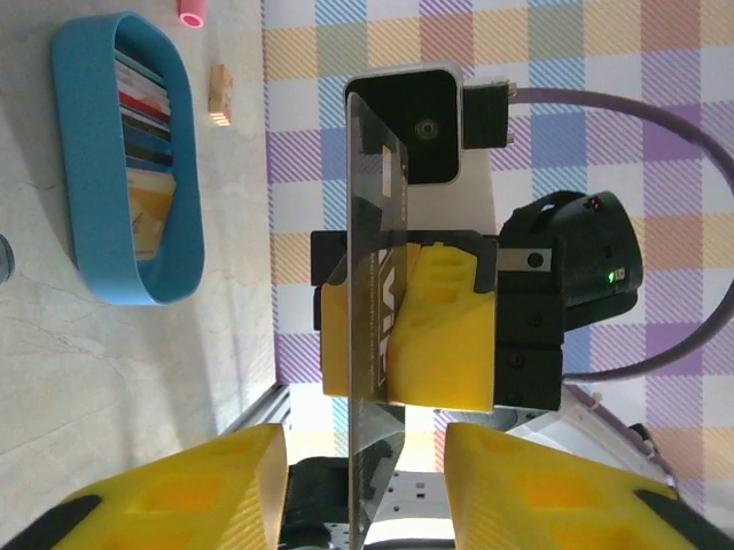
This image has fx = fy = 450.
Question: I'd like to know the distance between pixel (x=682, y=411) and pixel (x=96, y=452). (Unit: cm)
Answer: 84.3

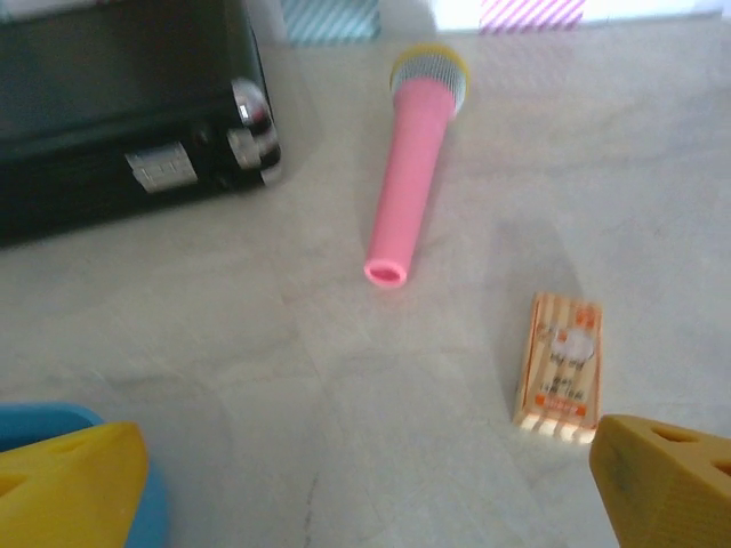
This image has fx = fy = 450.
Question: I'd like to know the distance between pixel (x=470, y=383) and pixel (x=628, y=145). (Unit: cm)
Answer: 19.9

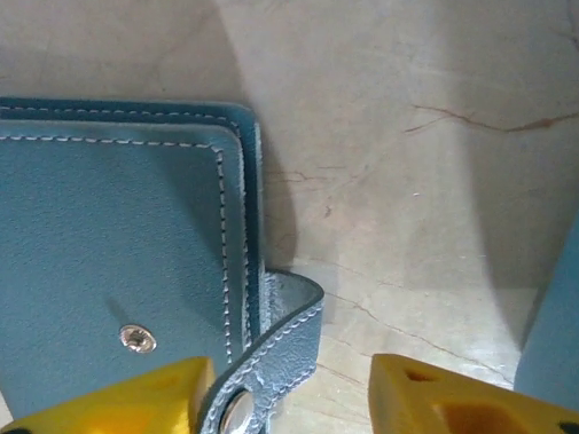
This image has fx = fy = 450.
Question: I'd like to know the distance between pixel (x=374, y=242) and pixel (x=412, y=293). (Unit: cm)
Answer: 1.7

